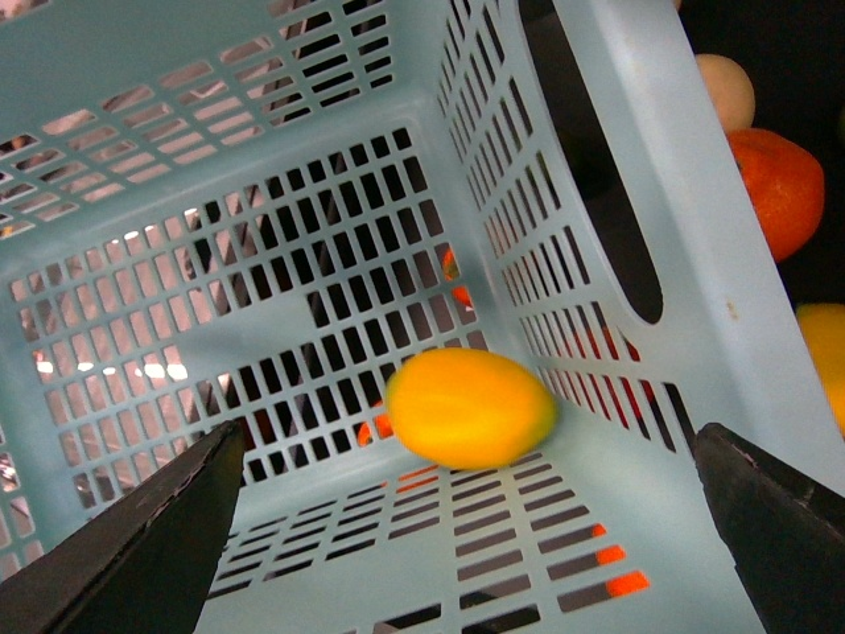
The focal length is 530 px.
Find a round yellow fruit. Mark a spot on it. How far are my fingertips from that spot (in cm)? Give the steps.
Where the fingertips would meet: pixel (463, 441), depth ≈ 10.0 cm
Round yellow fruit: pixel (468, 408), depth ≈ 26.3 cm
Ahead = object depth - fingertip depth = 26.3 - 10.0 = 16.3 cm
Right of the fingertips ≈ 1.5 cm
Down from the fingertips ≈ 2.0 cm
Straight-line distance = sqrt(ahead^2 + right^2 + down^2) = sqrt(16.3^2 + 1.5^2 + 2.0^2) = 16.5 cm
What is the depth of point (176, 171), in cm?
30.9
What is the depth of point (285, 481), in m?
0.328
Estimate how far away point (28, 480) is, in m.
0.318
